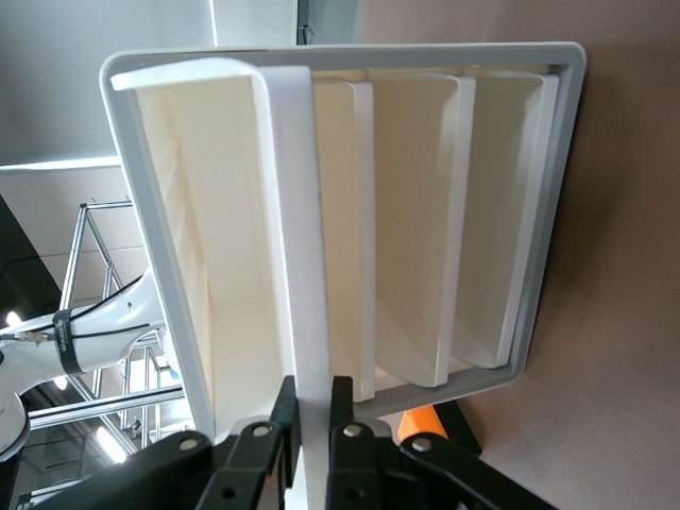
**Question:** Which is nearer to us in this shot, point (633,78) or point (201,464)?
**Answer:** I'd say point (201,464).

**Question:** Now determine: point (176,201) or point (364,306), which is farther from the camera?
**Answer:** Point (364,306) is deeper.

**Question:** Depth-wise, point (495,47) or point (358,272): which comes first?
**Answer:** Going with point (495,47).

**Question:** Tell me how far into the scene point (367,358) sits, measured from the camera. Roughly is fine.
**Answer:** Its depth is about 13in.

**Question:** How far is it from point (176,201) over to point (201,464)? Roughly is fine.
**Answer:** Roughly 8in.

